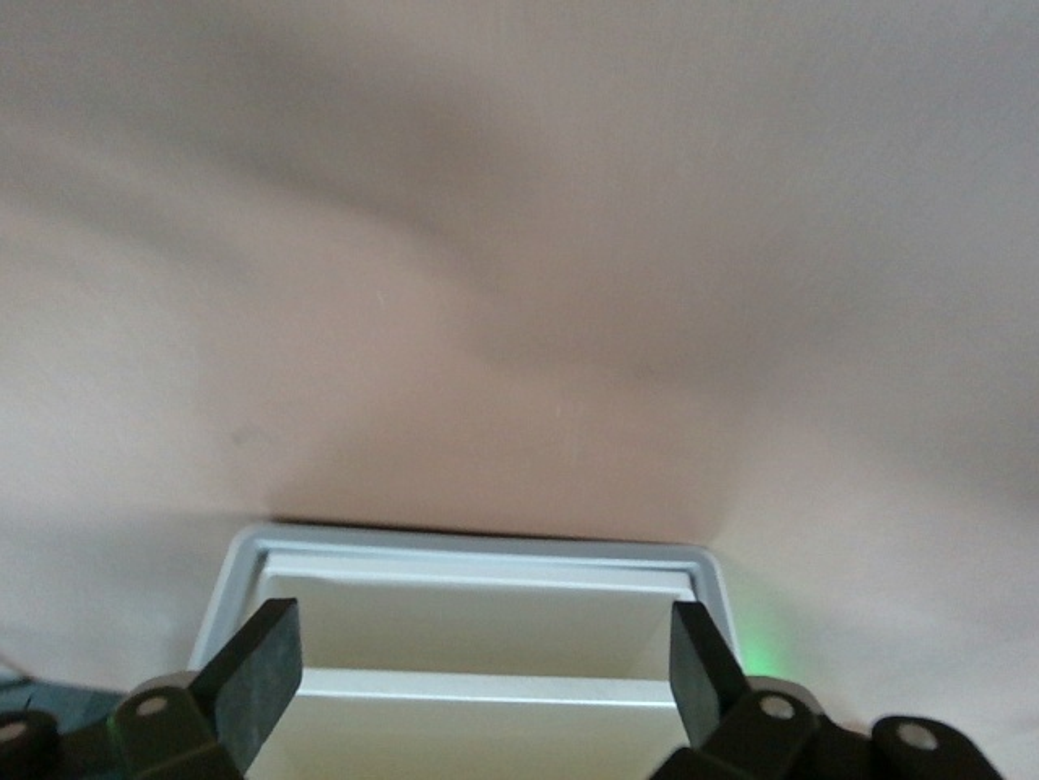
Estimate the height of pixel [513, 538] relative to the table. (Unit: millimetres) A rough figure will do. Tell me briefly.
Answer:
Pixel [513, 538] is 0 mm above the table.
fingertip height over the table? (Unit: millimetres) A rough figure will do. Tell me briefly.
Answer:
The fingertips are 129 mm off the table.
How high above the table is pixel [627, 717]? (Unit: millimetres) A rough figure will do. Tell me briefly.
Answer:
Pixel [627, 717] is 94 mm above the table.
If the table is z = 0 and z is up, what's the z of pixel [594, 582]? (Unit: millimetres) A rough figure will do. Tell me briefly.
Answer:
Relative to the table, the height of pixel [594, 582] is 23 mm.
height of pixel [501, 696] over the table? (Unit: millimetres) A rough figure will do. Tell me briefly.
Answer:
Relative to the table, the height of pixel [501, 696] is 93 mm.
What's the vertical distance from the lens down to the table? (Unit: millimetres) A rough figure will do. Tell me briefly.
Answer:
The lens's height over the table is 193 mm.
